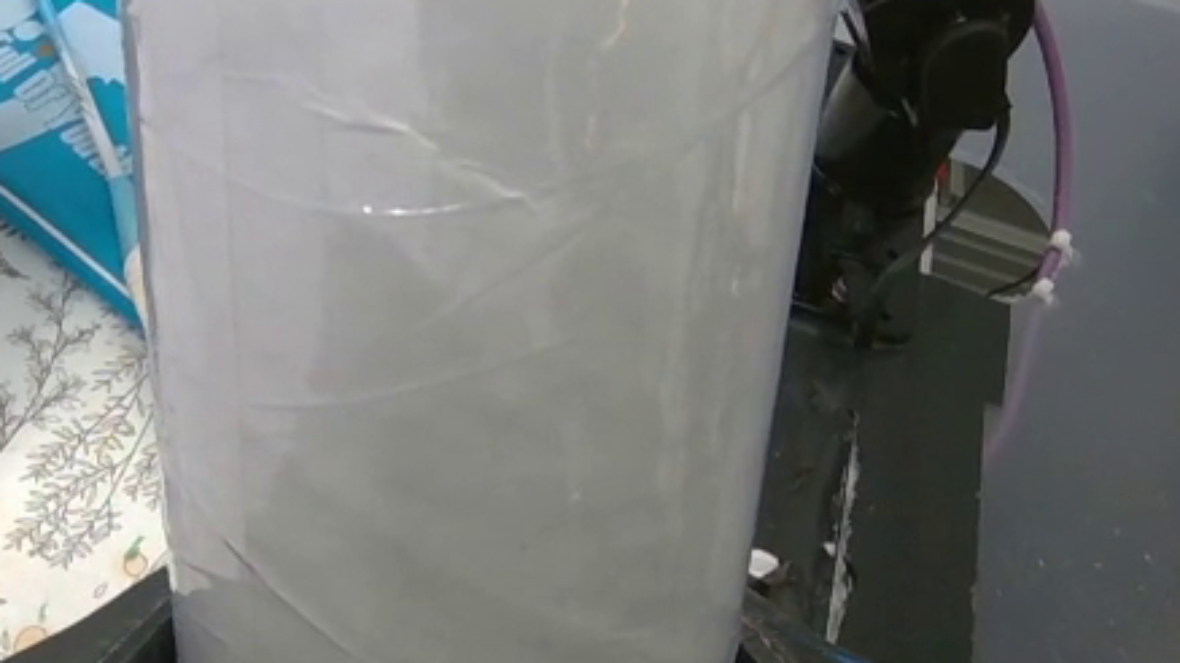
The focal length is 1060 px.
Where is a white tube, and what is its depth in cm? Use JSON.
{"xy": [478, 44], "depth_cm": 7.1}
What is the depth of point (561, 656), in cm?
8.9
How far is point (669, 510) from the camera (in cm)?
8.8
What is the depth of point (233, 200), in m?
0.080
